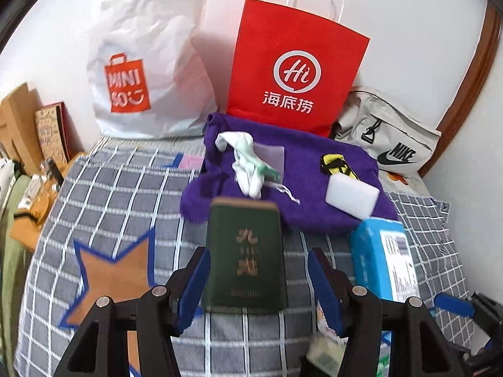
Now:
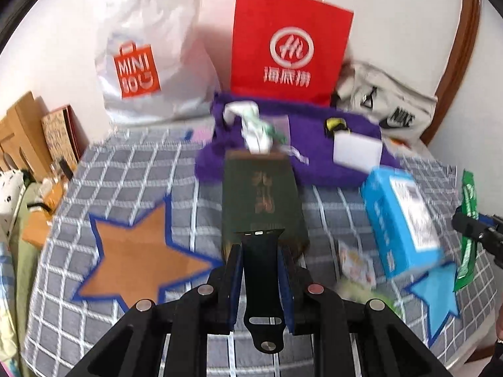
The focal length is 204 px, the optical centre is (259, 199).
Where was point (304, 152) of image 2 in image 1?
[296, 192]
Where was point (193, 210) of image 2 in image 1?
[176, 252]
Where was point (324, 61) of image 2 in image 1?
[329, 90]
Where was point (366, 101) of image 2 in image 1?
[367, 134]
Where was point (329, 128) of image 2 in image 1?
[326, 163]
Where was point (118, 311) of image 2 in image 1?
hidden
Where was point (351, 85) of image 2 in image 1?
[354, 114]
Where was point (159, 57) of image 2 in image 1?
[150, 73]
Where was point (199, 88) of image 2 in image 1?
[192, 109]
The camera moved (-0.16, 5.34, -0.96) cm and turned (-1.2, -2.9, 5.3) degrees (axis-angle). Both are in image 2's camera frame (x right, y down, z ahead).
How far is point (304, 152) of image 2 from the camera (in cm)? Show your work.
In image 1: (296, 192)
Lens distortion: small
Without the rotation = (296, 192) rotated by (1.2, 2.9, -5.3) degrees = (306, 184)
Parallax in y = 184 - 152 = 32 px
Pixels from centre = 184 - 199 = -15 px
Depth = (focal length · move down - pixels from centre · move ahead) / parallax = (204 · 5.34 - (-15) · (-0.96)) / 32 = (1089.36 - 14.4) / 32 = 1074.96 / 32 = 33.6 cm
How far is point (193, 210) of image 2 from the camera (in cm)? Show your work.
In image 1: (176, 252)
Lens distortion: too large to triangulate
Estimated depth ≈ 24.4 cm
